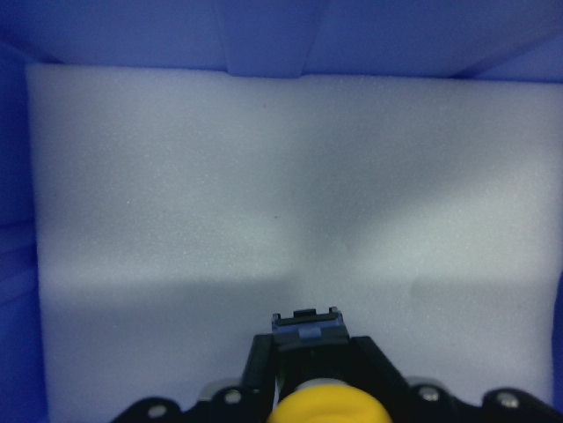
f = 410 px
**If the arm swaps the places of the yellow cap @ (325, 403) and the white foam, which way does the yellow cap @ (325, 403) travel in the image, right or left?**
left

**If the gripper moved a little to the right in this view, would it get closer to the white foam?**
no

**Moving straight at a fixed speed, which of the yellow cap @ (325, 403) or the white foam would take the camera fewer seconds to touch?**
the yellow cap

**If a horizontal line sweeps up the photo from its bottom edge, which would it touch first, the white foam or the yellow cap @ (325, 403)?**
the yellow cap

